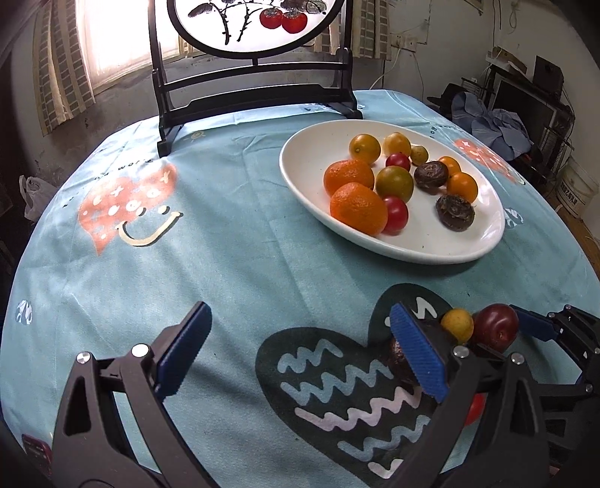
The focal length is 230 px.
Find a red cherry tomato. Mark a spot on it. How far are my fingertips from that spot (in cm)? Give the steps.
Where the fingertips would meet: at (299, 298), depth ~ 13.1 cm
Red cherry tomato: at (396, 207), depth ~ 17.7 cm
Ahead = object depth - fingertip depth = 17.7 - 13.1 = 4.6 cm
Right of the fingertips ~ 8.0 cm
Down from the fingertips ~ -6.0 cm
Distance = sqrt(ahead**2 + right**2 + down**2) = sqrt(4.6**2 + 8.0**2 + (-6.0)**2) = 11.0 cm
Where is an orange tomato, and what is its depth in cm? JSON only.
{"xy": [461, 185], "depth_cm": 20.2}
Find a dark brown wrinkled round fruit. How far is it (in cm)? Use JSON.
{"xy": [455, 212], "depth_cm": 18.5}
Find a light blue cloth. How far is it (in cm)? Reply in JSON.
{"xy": [244, 249], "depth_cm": 18.3}
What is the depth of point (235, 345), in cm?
13.2
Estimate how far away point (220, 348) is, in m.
0.130
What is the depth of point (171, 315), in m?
0.142
